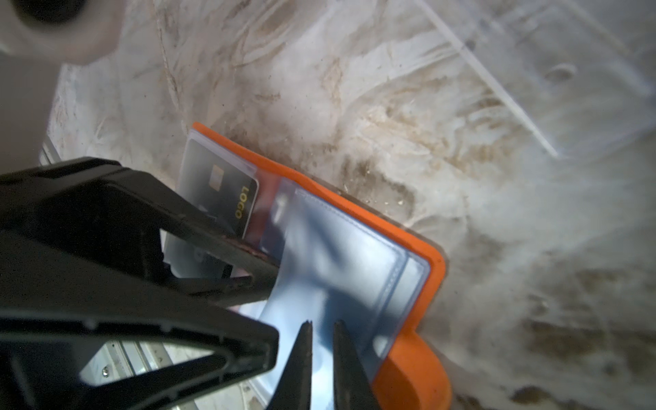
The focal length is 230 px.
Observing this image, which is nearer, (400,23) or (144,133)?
(400,23)

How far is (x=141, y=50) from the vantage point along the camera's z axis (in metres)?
0.197

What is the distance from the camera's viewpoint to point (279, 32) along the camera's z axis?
117 mm

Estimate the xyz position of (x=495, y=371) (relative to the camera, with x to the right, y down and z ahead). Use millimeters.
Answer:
(55, 51, 74)

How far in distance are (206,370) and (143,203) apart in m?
0.062

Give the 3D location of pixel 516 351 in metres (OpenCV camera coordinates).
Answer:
(0.060, 0.043, 0.071)

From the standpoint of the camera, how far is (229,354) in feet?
0.225

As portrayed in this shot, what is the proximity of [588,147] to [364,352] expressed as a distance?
93 mm

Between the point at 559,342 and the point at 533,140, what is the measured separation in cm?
5.5

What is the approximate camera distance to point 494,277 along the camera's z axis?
73mm

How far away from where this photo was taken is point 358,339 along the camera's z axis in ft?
0.301

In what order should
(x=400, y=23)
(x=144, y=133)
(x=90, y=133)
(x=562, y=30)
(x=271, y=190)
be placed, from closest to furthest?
(x=562, y=30) < (x=400, y=23) < (x=271, y=190) < (x=144, y=133) < (x=90, y=133)

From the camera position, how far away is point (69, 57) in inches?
2.73

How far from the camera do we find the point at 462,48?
0.076 meters

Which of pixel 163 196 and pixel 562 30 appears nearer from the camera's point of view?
pixel 562 30

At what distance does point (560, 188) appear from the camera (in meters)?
0.065

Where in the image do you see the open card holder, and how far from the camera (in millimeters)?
[422,255], 82 millimeters

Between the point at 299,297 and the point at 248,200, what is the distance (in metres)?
0.048
